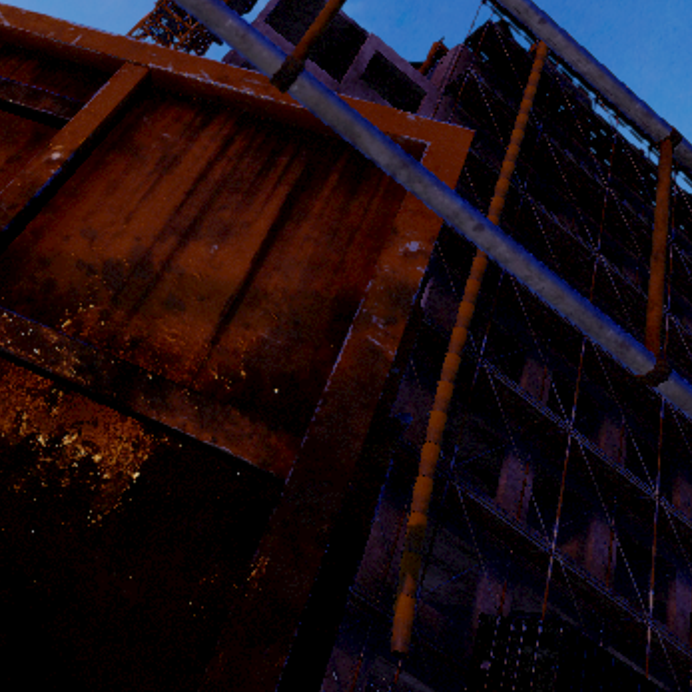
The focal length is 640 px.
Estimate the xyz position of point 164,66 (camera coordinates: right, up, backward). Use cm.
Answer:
(-55, 85, -179)

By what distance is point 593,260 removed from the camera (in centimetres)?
2734

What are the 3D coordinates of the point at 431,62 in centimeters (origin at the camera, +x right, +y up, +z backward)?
(401, 1345, -2957)

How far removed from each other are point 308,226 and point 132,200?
0.47 metres

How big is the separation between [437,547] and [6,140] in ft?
77.9

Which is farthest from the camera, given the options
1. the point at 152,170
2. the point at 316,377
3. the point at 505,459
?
the point at 505,459

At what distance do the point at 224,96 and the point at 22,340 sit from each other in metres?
0.95

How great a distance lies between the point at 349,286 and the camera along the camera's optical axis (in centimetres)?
154

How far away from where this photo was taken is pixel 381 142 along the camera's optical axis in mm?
751

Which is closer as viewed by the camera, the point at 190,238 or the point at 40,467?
the point at 40,467

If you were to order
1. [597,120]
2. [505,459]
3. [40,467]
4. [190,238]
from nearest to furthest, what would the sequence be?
[40,467], [190,238], [505,459], [597,120]

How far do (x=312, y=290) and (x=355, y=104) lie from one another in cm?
63

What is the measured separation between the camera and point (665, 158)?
45.6 inches

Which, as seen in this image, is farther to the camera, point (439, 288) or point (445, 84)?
point (445, 84)

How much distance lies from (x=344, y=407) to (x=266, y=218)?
58 centimetres

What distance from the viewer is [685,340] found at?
1161 inches

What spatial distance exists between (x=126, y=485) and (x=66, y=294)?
491mm

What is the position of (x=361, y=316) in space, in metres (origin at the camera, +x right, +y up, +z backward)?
(0.03, 0.07, -1.42)

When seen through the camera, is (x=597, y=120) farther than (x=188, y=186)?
Yes

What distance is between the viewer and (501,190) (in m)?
23.6

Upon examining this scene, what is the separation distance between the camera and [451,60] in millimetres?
28858

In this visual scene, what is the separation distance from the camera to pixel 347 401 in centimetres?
131

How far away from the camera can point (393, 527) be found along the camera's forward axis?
19.9m
